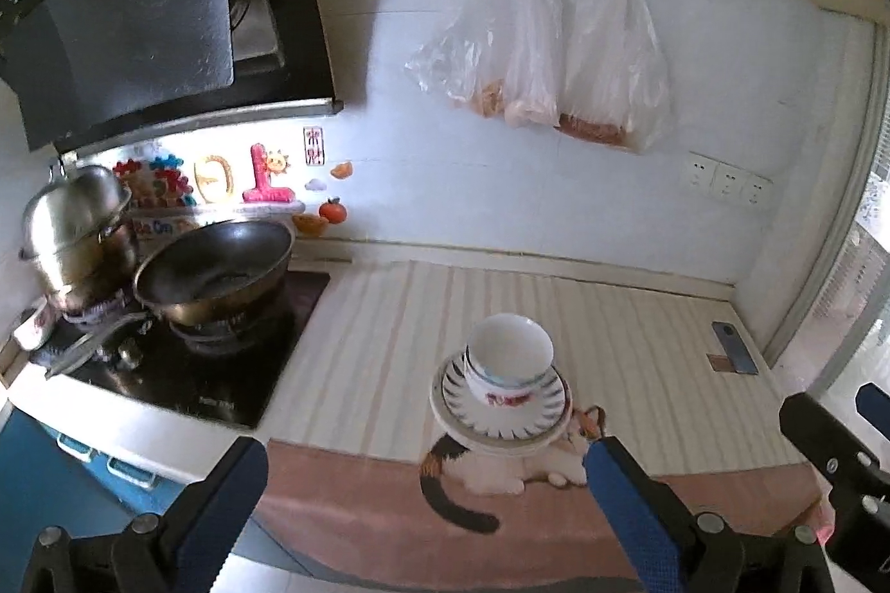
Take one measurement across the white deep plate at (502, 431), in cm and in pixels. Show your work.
Actual span ~ 18.8 cm
Edges: (430, 394), (569, 420)
Span in the image = sqrt((569 - 430)**2 + (420 - 394)**2) = 141 px
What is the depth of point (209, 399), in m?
0.52
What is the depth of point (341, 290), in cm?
73.0
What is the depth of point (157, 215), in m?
0.77
